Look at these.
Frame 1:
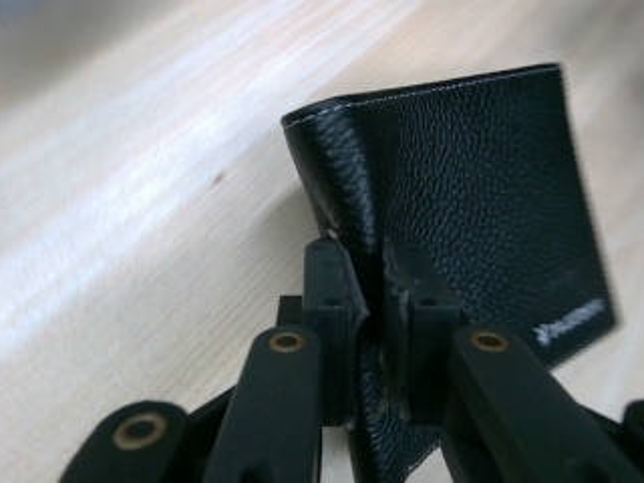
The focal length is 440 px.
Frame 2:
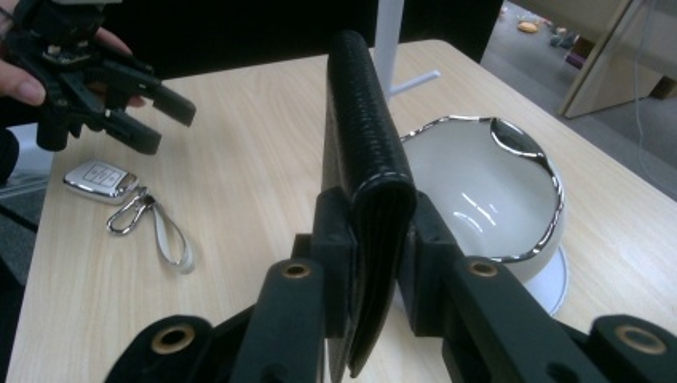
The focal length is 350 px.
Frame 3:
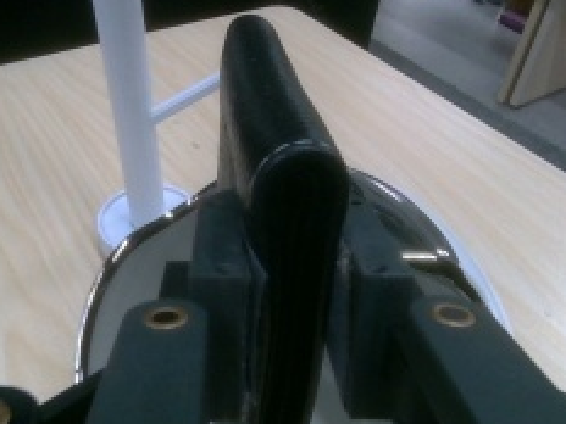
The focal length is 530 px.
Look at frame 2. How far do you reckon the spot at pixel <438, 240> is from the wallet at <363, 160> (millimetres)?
That's roughly 25 mm.
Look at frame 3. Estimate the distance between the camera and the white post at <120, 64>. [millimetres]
Depth: 221 mm.
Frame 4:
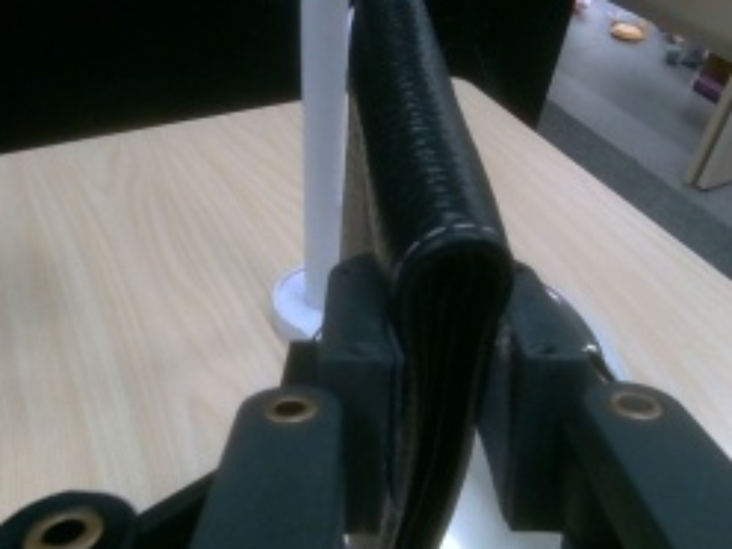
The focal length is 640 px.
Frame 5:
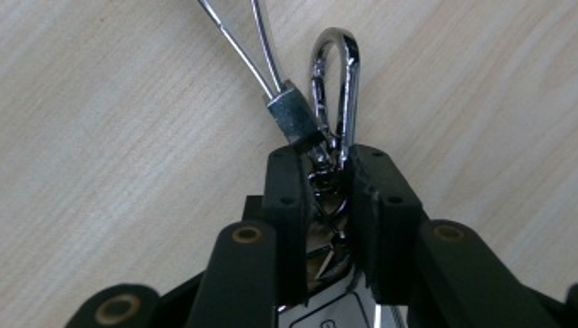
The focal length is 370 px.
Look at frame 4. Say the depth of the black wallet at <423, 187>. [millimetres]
Approximately 83 mm.
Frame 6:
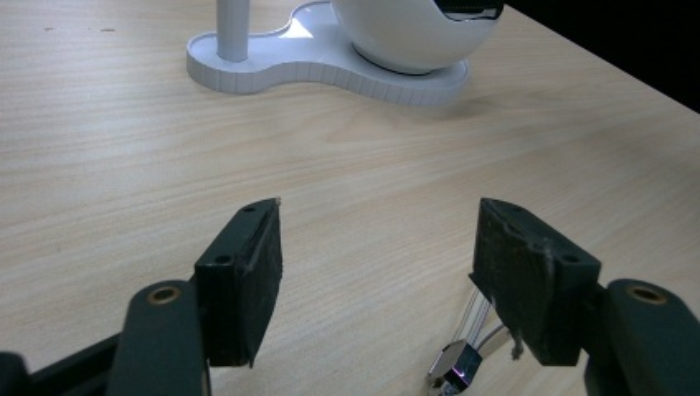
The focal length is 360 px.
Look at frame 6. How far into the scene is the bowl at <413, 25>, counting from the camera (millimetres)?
I'd estimate 235 mm.
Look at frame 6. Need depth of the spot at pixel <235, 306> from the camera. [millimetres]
Roughly 67 mm from the viewpoint.
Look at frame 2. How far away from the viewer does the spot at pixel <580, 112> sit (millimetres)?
I'd say 1613 mm.
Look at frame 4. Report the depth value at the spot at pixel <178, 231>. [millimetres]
It's roughly 432 mm from the lens.
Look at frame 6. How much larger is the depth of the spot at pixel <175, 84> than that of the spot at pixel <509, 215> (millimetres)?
Approximately 134 mm.
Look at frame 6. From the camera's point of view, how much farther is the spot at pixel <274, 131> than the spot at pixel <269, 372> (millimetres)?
The spot at pixel <274, 131> is farther by 94 mm.
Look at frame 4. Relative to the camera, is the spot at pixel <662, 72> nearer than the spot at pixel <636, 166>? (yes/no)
no
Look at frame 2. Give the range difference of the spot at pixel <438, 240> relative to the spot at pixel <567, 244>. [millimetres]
-247 mm.
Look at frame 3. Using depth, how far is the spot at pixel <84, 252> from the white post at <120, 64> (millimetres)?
Roughly 118 mm in a straight line.
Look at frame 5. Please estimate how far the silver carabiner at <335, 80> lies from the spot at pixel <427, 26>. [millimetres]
That's roughly 40 mm.
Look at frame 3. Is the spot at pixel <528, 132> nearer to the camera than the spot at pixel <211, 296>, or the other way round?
The closer one is the spot at pixel <211, 296>.
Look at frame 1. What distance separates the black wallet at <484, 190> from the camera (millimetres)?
The black wallet at <484, 190> sits about 116 mm away.
